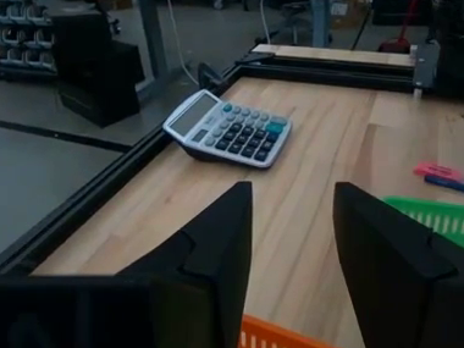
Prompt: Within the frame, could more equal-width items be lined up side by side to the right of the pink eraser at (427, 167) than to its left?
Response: no

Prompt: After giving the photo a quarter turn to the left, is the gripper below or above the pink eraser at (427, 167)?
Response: below

